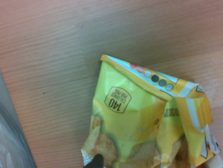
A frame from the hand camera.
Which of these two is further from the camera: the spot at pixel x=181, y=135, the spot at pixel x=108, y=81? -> the spot at pixel x=108, y=81
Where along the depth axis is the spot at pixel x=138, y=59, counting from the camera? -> 142 millimetres
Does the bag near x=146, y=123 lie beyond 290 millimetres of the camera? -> no
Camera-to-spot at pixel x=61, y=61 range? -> 148 millimetres
